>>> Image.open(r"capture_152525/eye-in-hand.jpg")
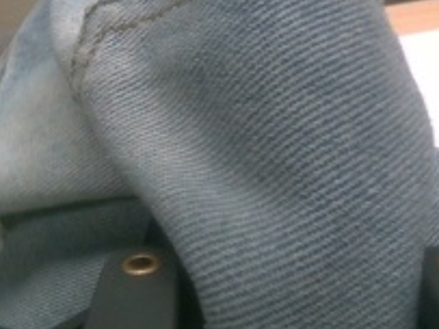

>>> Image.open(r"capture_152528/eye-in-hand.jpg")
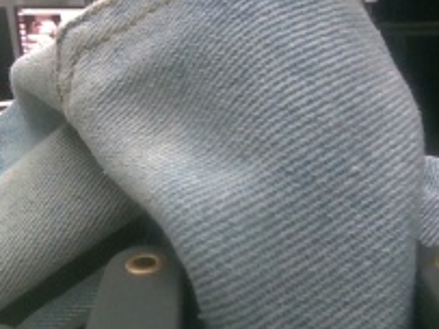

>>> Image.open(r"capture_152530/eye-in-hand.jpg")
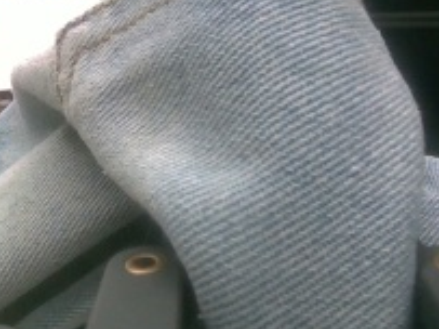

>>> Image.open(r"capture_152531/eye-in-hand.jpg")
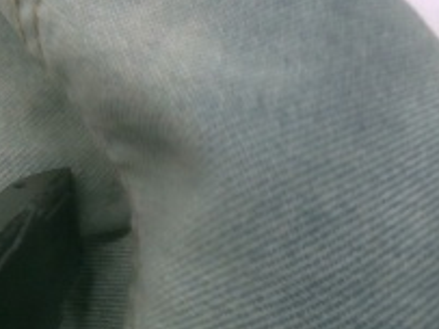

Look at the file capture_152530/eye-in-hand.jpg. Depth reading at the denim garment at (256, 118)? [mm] roughly 69 millimetres
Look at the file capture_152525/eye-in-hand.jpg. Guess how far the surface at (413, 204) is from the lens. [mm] roughly 67 millimetres
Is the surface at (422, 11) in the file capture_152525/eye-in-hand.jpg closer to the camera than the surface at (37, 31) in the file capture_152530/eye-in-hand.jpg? yes
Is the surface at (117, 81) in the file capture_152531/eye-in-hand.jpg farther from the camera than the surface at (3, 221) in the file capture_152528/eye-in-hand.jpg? no
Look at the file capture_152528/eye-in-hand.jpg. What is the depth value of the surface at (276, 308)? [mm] roughly 66 millimetres
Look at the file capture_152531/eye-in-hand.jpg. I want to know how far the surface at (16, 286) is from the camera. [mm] roughly 66 millimetres
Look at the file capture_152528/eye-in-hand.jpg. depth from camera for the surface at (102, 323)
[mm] roughly 64 millimetres
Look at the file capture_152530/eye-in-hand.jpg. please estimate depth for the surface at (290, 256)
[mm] roughly 67 millimetres
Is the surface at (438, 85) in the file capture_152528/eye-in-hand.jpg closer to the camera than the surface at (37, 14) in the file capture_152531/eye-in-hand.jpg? no
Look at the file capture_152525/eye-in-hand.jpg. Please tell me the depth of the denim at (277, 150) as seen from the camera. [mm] roughly 65 millimetres
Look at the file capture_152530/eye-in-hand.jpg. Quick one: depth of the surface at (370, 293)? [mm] roughly 66 millimetres
